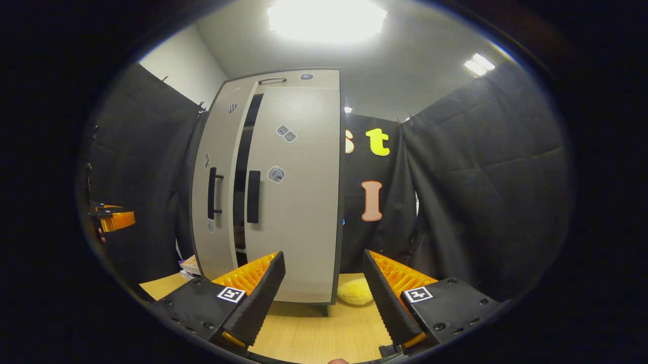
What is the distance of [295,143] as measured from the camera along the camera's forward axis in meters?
0.395

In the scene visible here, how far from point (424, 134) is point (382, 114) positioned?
47.4 cm

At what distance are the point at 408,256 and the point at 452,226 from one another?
17.76 inches

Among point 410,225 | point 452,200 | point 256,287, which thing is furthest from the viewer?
point 410,225

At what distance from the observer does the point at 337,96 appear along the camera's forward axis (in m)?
0.439

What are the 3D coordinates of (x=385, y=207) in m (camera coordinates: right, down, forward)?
(0.414, 0.168, 1.033)

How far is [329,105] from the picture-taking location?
0.427 metres

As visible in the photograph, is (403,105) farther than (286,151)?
Yes

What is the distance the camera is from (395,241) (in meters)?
0.986

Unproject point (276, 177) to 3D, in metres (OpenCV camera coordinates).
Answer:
(-0.115, -0.024, 0.381)

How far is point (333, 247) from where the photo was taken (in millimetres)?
411

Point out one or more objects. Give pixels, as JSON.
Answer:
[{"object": "wooden table", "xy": [309, 334]}]

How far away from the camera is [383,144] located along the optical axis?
111.4 cm

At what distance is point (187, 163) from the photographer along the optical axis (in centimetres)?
107.4

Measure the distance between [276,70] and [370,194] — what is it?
3.143ft

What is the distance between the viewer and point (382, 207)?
1030 mm

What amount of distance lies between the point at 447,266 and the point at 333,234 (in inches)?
30.12

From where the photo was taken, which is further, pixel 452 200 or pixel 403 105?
pixel 403 105
